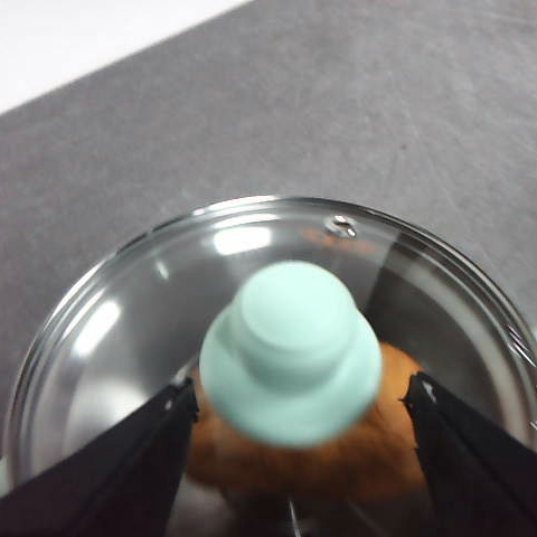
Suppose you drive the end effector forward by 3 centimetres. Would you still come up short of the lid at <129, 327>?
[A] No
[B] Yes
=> [B]
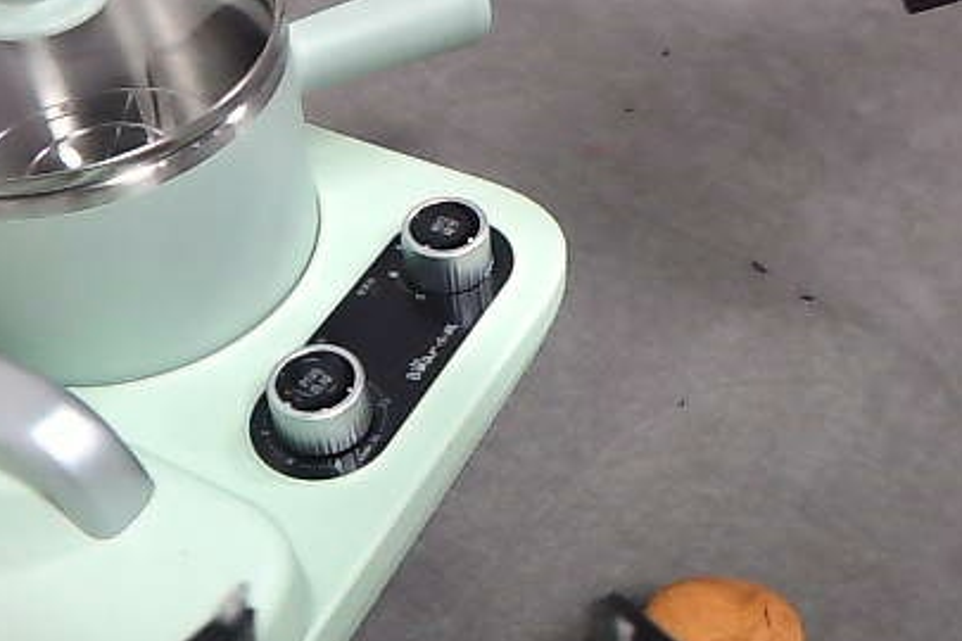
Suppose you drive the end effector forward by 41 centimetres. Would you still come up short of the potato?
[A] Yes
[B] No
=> [B]
